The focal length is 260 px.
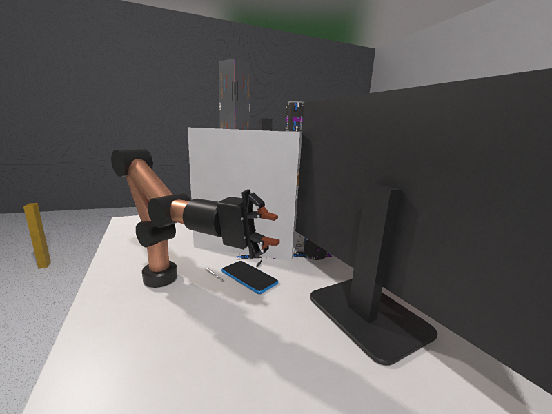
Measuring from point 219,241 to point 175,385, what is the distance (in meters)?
0.45

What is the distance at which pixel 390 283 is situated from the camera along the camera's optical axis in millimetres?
485

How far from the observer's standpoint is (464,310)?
0.38m

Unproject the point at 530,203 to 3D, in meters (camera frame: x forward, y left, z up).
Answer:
(0.300, -0.299, 0.004)

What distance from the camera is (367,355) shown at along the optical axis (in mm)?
444

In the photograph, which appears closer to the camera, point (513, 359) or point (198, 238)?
point (513, 359)

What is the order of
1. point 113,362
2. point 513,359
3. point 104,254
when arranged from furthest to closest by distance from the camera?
point 104,254 > point 113,362 > point 513,359

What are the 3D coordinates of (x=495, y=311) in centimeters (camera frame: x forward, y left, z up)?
(34.2, -29.2, -13.9)

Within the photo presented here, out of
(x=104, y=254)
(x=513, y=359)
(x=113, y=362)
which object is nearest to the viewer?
(x=513, y=359)

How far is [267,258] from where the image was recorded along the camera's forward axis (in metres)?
0.77

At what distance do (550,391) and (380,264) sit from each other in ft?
0.80

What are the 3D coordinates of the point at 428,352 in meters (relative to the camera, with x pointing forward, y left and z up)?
(0.458, -0.272, -0.261)

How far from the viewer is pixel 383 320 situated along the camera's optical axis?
519 millimetres

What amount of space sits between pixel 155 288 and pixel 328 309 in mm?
400

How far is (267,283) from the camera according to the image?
630mm

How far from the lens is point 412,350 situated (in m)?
0.45

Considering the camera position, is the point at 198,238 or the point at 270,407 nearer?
the point at 270,407

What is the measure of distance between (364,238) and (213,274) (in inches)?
15.52

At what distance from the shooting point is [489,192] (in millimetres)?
335

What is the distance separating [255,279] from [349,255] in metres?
0.24

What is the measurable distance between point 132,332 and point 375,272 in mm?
465

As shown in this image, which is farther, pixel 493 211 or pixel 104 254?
pixel 104 254

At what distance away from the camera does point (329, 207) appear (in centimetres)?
62.0
